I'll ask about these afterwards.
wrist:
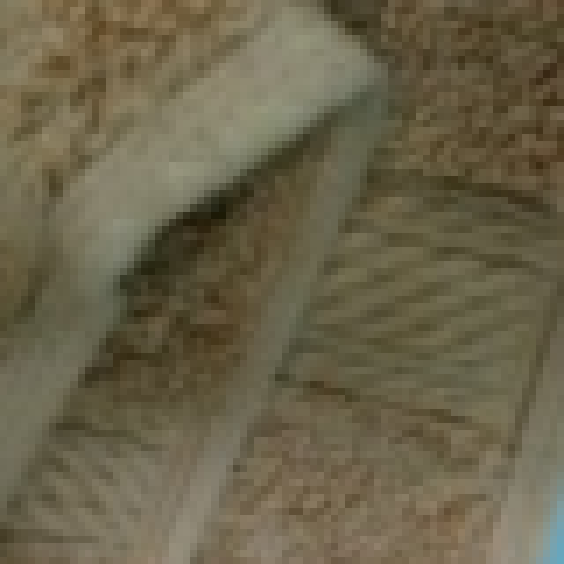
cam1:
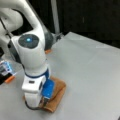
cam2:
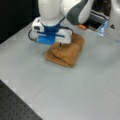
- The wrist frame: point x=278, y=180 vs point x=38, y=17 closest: point x=38, y=17
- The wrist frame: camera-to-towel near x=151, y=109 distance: 8.7 cm
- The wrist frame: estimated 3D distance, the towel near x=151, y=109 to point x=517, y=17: 4.1 cm
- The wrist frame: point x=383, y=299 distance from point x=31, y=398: 4.1 cm
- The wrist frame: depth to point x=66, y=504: 13.5 cm
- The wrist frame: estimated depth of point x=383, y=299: 12.4 cm
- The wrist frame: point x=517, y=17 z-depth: 10.6 cm
